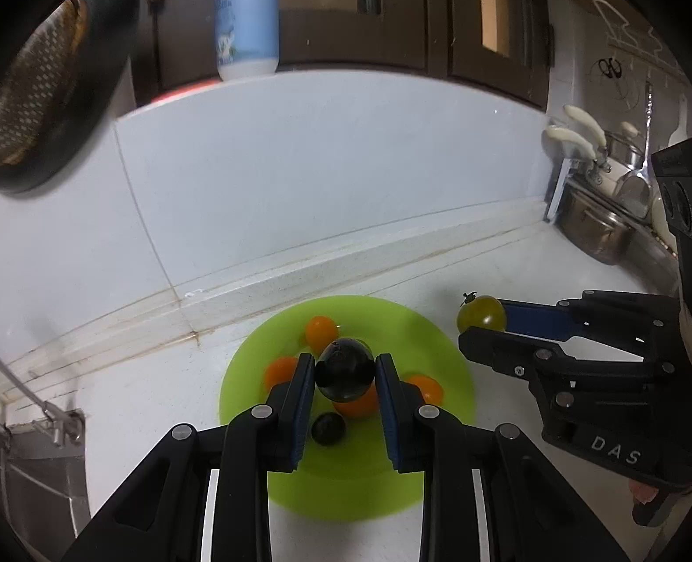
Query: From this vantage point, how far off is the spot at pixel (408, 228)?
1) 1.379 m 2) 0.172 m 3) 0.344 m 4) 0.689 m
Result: 3
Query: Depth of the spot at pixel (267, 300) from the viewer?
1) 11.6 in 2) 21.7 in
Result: 1
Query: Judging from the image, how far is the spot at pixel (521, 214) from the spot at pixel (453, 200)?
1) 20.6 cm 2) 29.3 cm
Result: 1
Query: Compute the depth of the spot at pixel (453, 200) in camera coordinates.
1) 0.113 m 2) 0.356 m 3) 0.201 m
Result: 2
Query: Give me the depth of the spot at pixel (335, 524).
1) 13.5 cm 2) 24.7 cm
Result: 1
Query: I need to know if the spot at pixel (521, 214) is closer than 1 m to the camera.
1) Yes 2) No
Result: 1
